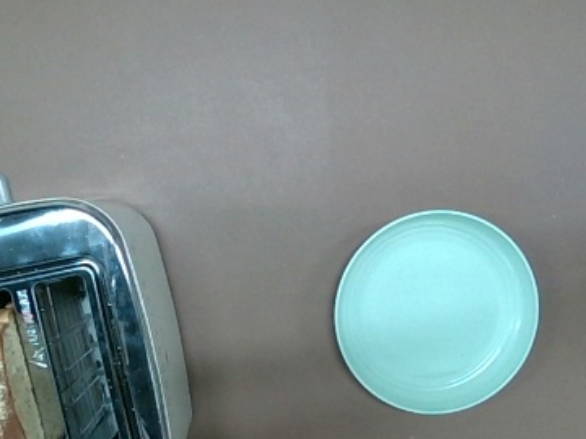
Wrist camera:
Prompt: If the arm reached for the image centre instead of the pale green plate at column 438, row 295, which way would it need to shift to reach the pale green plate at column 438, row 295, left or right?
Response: Right.

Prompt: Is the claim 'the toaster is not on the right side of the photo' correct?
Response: Yes.

